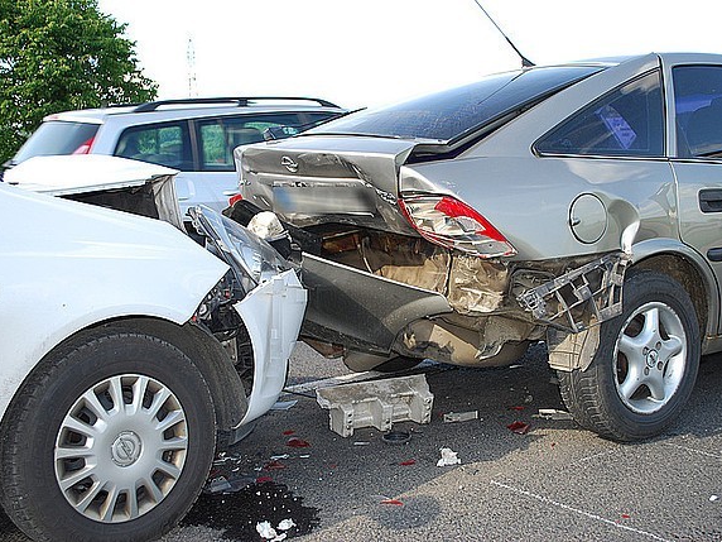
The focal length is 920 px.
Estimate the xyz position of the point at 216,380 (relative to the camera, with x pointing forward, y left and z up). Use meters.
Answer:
(3.65, 0.57, -0.43)

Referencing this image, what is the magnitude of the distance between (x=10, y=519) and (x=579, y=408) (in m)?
2.50

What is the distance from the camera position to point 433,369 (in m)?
5.95

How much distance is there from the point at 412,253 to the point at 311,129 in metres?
1.06

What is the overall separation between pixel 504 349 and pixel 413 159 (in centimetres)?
111

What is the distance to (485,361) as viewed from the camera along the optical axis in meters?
4.44

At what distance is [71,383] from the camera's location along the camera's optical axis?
3180mm

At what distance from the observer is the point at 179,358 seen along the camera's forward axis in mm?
3438

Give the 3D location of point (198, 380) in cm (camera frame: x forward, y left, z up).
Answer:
(348, 61, -41)

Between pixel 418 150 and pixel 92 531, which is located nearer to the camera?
pixel 92 531

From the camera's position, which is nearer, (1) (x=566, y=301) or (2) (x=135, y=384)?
(2) (x=135, y=384)

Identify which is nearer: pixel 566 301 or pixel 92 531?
pixel 92 531

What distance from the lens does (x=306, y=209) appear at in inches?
173

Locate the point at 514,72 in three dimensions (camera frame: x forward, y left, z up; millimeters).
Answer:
(4990, -830, 1073)

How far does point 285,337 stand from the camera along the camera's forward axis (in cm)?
382

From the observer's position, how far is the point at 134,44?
30857 millimetres

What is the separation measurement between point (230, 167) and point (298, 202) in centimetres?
425

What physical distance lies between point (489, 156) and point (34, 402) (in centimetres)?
208

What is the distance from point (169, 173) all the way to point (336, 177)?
731 millimetres

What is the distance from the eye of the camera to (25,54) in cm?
2828

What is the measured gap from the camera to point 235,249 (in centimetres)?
383
